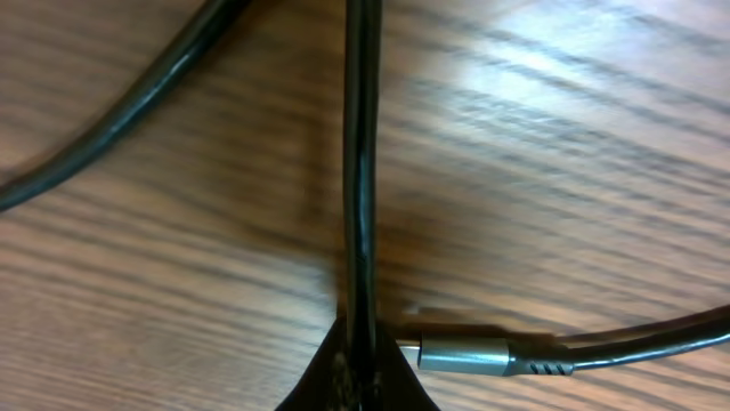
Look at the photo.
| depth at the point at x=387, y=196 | 8 centimetres. |
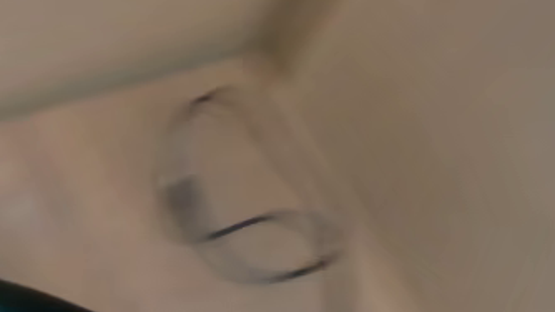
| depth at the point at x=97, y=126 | 51 centimetres. |
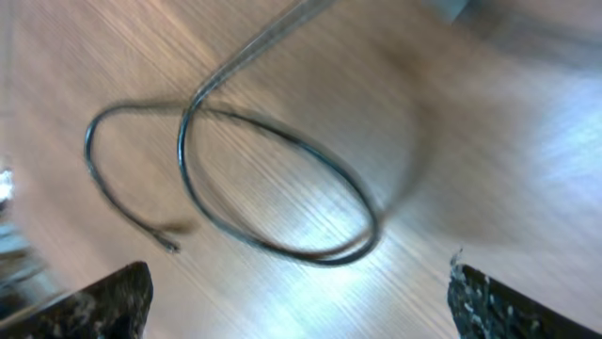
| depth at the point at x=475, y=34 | 12 centimetres. |
